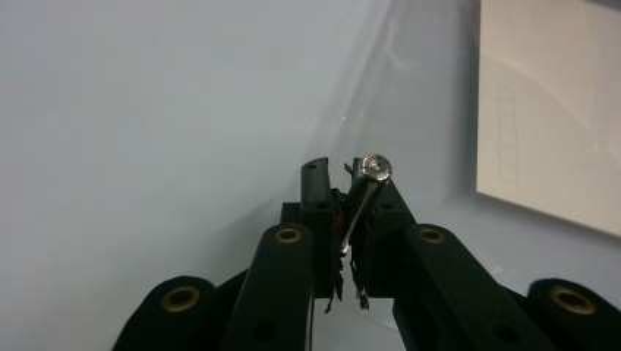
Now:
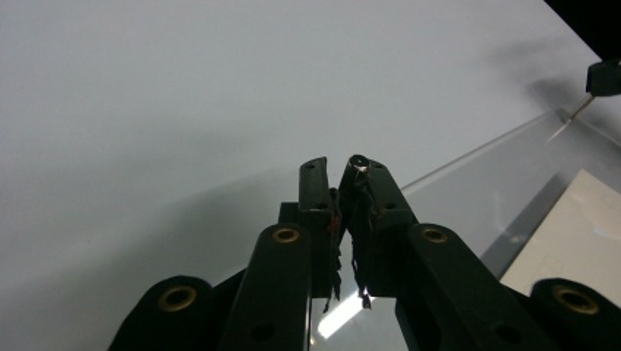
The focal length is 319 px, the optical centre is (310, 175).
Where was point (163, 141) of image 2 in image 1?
[42, 34]
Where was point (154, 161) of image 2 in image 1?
[34, 46]
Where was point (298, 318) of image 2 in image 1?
on the gripper
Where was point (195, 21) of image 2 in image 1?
out of view
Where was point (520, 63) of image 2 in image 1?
out of view
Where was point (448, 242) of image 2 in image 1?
on the gripper
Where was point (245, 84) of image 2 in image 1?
out of view
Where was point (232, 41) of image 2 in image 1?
out of view
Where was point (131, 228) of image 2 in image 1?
[14, 83]
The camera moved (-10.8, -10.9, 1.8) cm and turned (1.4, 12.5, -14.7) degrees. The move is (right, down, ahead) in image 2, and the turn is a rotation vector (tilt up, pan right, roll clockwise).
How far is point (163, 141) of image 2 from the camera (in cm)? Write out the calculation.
Same point in image 1: (42, 34)
Lens distortion: small
Corrected for the turn = (42, 34) rotated by (-1.4, -12.5, 14.7) degrees = (-39, -75)
Disparity in y = -75 − 141 = -216 px
Pixels from centre = -75 − 175 = -250 px
Depth = (focal length × move down − pixels from centre × move ahead) ÷ disparity = (319 × (-10.9) − (-250) × 1.8) ÷ (-216) = (-3477.1 − (-450)) ÷ (-216) = -3027.1 ÷ (-216) = 14.0 cm
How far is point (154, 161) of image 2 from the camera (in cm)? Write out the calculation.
Same point in image 1: (34, 46)
Lens distortion: small
Corrected for the turn = (34, 46) rotated by (-1.4, -12.5, 14.7) degrees = (-55, -66)
Disparity in y = -66 − 161 = -227 px
Pixels from centre = -66 − 175 = -241 px
Depth = (focal length × move down − pixels from centre × move ahead) ÷ disparity = (319 × (-10.9) − (-241) × 1.8) ÷ (-227) = (-3477.1 − (-433.8)) ÷ (-227) = -3043.3 ÷ (-227) = 13.4 cm
